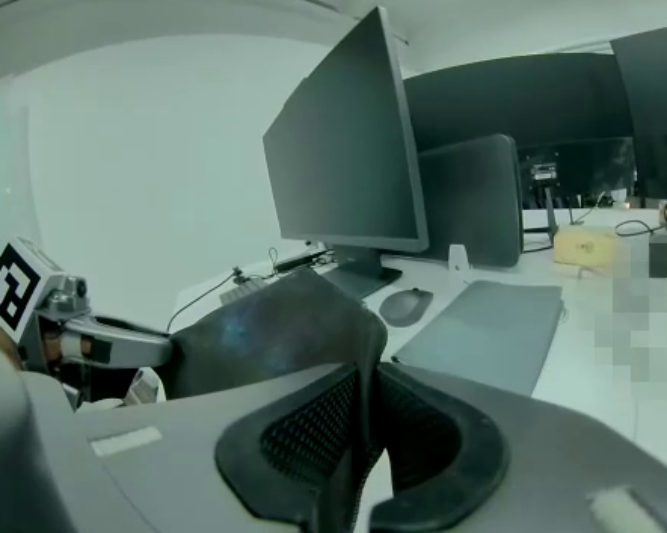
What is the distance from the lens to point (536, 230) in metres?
0.429

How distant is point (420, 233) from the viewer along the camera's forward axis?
0.255m

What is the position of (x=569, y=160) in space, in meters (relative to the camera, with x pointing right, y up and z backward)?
(0.549, 0.247, -0.332)

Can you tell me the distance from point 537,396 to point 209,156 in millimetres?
1908

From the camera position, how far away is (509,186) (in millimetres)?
290

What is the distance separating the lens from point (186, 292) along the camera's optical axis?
853 mm

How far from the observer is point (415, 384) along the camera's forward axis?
83 millimetres

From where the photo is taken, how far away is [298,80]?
1708 millimetres

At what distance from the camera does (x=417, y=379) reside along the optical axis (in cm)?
8.6

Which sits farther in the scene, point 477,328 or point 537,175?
point 537,175

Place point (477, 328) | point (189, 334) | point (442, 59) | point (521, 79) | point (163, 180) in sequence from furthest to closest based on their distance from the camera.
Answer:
point (442, 59)
point (163, 180)
point (521, 79)
point (477, 328)
point (189, 334)

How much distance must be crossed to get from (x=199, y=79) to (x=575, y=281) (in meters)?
2.276

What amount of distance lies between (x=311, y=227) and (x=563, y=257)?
0.523m

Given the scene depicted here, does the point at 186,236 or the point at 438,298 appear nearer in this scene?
the point at 438,298

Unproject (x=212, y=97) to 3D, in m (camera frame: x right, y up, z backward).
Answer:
(-0.951, 1.235, -1.381)

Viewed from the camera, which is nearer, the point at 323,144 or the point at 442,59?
the point at 323,144

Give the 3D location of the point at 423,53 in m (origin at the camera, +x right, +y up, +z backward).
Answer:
(1.244, 3.210, -2.433)

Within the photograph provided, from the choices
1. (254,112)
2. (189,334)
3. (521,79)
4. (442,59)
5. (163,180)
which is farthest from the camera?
(442,59)

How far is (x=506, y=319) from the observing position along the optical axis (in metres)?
0.233

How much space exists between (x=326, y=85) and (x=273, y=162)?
331 millimetres

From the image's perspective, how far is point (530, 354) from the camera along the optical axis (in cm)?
17.4

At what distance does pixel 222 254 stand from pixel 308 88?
1438mm

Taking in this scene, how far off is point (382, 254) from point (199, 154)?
1518 mm
